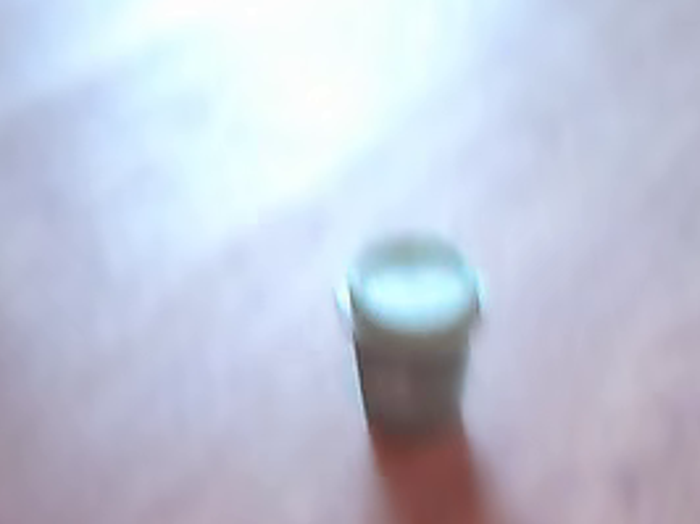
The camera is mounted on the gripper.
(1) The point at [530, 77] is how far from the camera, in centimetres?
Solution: It's about 49.1cm away.
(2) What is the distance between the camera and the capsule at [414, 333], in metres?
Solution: 0.283m or so.
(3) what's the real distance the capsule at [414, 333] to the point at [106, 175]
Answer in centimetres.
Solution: They're about 18.3cm apart.
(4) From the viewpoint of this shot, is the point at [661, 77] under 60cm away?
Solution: Yep
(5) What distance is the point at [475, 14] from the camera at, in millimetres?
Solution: 548mm from the camera.
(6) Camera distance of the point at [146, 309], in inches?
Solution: About 14.2in from the camera.
